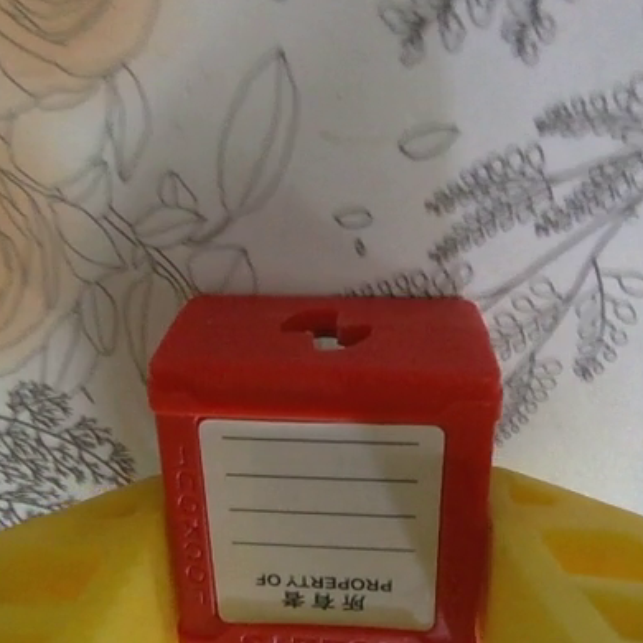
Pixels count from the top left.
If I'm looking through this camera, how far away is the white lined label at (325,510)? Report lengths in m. 0.076
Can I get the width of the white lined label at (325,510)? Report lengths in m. 0.028
